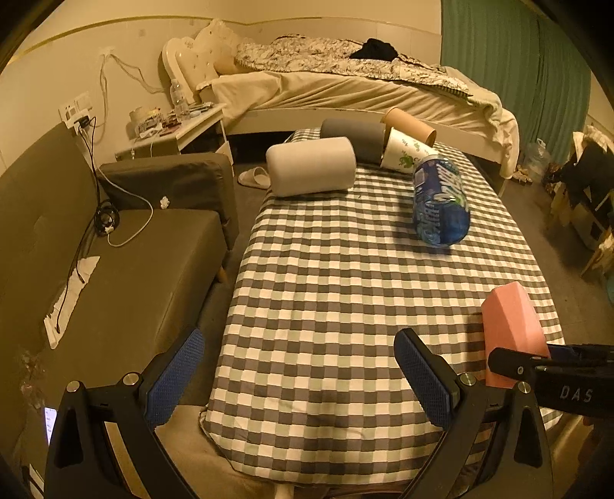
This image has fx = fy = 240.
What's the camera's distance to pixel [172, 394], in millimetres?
Estimated at 72 millimetres.

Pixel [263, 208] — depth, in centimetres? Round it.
29 centimetres, roughly.

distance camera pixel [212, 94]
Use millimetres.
Roughly 1014 millimetres.

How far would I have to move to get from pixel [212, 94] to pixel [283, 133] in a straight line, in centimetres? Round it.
Somewhere around 54 centimetres.

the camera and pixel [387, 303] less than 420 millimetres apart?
Yes

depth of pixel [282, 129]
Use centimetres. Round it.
Roughly 114 centimetres from the viewpoint.

